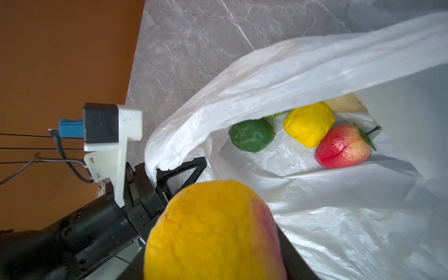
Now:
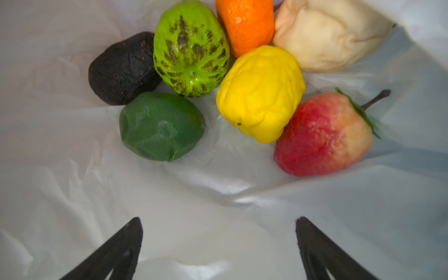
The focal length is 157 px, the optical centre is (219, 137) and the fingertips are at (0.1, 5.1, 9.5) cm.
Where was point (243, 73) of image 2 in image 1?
[299, 115]
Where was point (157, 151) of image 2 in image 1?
[251, 146]
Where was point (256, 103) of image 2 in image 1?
[305, 129]
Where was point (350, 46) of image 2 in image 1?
[357, 104]
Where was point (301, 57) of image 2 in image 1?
[331, 106]
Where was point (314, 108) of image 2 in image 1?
[337, 132]
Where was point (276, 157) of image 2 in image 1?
[316, 156]
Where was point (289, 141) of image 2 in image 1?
[323, 148]
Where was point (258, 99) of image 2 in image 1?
[306, 127]
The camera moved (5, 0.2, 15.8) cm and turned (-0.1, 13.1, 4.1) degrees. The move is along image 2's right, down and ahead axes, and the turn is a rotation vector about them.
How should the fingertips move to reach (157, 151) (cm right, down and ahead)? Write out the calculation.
In image 1: (251, 146)
Lens distortion: small
With the camera's turn undone = (251, 146) rotated by (0.1, -13.1, -4.1) degrees = (215, 145)
Shift in x = 215 - 157 = 58 px
Pixels from centre = 215 - 219 = -4 px
Depth = (focal length · move right - pixels from centre · move ahead) / shift = (157 · 5 - (-4) · 15.8) / 58 = (785 - (-63.2)) / 58 = 848.2 / 58 = 14.6 cm
Right of the camera = (x - centre x) · depth / focal length = (157 - 219) · 14.6 / 157 = -5.8 cm
Down from the camera = (y - centre y) · depth / focal length = (151 - 137) · 14.6 / 157 = 1.3 cm
Offset = (right, down, depth) - fingertips = (-5.8, 1.3, 14.6) - (0.1, 5.1, 9.5) = (-5.9, -3.8, 5.1) cm
Between the fingers? no
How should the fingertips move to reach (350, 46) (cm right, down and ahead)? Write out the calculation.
In image 1: (357, 104)
Lens distortion: small
With the camera's turn undone = (357, 104) rotated by (0.1, -13.1, -4.1) degrees = (301, 101)
Shift in y = 101 - 46 = 55 px
Pixels from centre = 101 - 137 = -36 px
Depth = (focal length · move down - pixels from centre · move ahead) / shift = (157 · 0.2 - (-36) · 15.8) / 55 = (31.4 - (-568.8)) / 55 = 600.2 / 55 = 10.9 cm
Right of the camera ≈ 9.1 cm
Down from the camera ≈ -5.9 cm
Offset = (right, down, depth) - fingertips = (9.1, -5.9, 10.9) - (0.1, 5.1, 9.5) = (9.0, -11.0, 1.4) cm
Between the fingers? no
